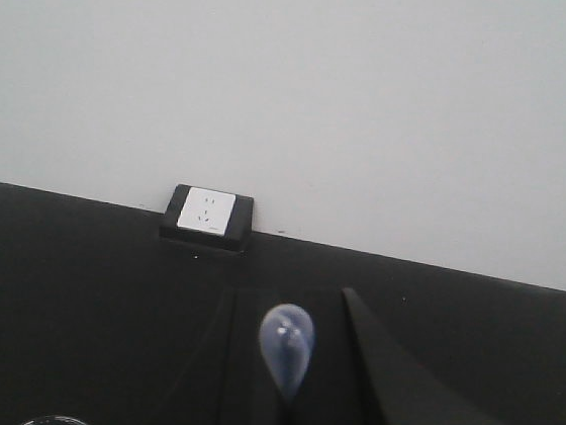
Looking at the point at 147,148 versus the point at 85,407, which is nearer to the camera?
the point at 85,407

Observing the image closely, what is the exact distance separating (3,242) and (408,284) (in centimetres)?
64.7

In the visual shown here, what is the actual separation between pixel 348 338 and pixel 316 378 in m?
0.01

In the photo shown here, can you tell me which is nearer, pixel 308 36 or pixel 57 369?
pixel 57 369

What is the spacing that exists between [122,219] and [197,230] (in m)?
0.15

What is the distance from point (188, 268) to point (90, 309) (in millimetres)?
161

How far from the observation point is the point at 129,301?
697mm

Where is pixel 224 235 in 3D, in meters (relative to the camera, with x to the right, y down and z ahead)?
(-0.099, 0.039, 0.848)

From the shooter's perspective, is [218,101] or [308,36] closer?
[308,36]

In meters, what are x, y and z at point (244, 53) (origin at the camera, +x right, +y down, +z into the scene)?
(-0.063, -0.257, 0.794)

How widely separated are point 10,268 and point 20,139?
12.05 inches

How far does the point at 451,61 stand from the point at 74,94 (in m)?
0.63

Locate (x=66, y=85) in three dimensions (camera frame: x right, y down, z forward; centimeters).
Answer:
(-37.7, -22.2, 86.7)

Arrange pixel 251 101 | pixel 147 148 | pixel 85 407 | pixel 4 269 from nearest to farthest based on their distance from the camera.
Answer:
pixel 85 407
pixel 4 269
pixel 251 101
pixel 147 148

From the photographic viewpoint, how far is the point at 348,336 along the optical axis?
3.92 inches

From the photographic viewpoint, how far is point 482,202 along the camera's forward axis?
0.83m

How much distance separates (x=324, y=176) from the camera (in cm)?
85.7

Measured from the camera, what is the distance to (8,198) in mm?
918

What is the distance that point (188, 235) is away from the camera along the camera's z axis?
2.794 ft

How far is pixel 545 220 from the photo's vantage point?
2.701 feet

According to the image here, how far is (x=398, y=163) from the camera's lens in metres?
0.83

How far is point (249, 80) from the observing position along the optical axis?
81.0cm

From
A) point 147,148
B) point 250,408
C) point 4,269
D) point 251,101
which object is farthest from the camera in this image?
point 147,148
